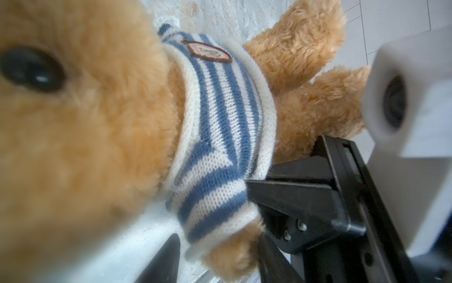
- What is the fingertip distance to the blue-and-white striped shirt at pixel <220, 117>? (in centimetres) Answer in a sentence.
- The distance separating the blue-and-white striped shirt at pixel <220, 117> from the fingertips is 6.9 cm.
